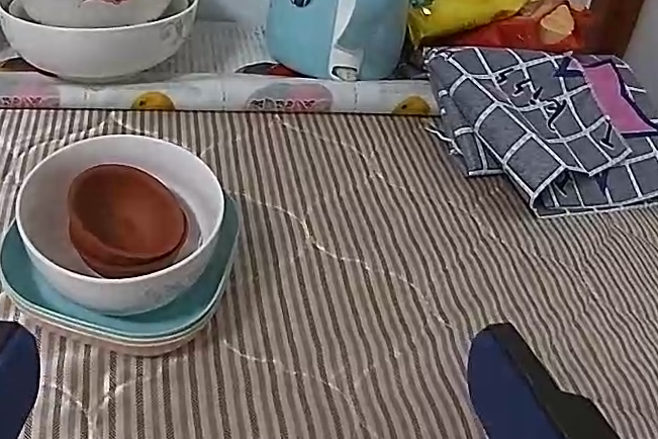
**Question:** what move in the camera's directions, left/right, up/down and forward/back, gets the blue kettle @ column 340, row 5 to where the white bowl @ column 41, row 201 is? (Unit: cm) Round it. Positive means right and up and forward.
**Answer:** (-21, -17, -21)

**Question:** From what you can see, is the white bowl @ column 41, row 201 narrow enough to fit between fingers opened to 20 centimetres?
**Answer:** yep

